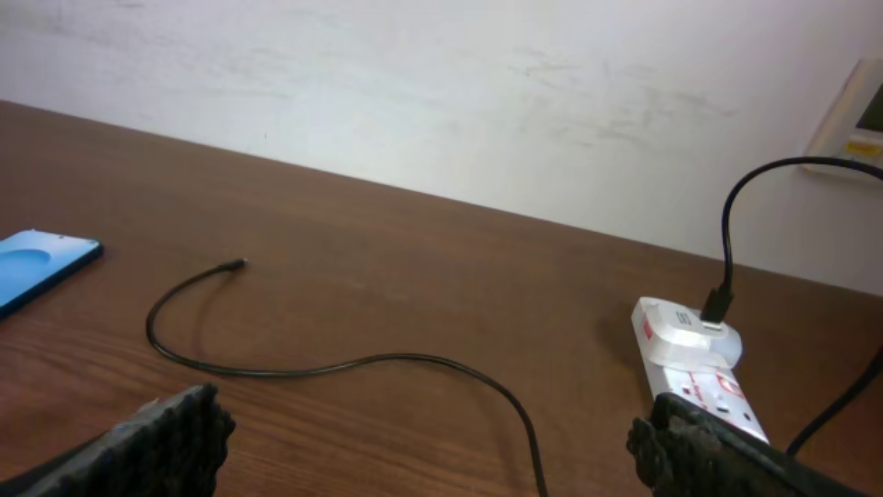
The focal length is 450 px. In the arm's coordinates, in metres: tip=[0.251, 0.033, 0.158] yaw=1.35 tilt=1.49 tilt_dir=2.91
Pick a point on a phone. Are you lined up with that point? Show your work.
Phone: at (42, 256)
Going straight down, the gripper lands: below the picture
Gap right in the picture ≈ -0.313 m
Gap up in the picture ≈ 0.250 m
Picture right, in the arm's axes = (cos(yaw), sin(yaw)) = (cos(1.35), sin(1.35)) = (0.219, 0.976)
Picture up, in the arm's axes = (-sin(yaw), cos(yaw)) = (-0.976, 0.219)
Move = gap right × picture right + gap up × picture up = -0.313 × (0.219, 0.976) + 0.250 × (-0.976, 0.219) = (-0.313, -0.251) m
Target = tip + move = (0.251, 0.033) + (-0.313, -0.251) = (-0.062, -0.218) m
Length of the move = √((-0.313)² + (-0.251)²) = 0.401 m
Lined up (within 0.02 m)? 0.401 ≥ 0.02, so no
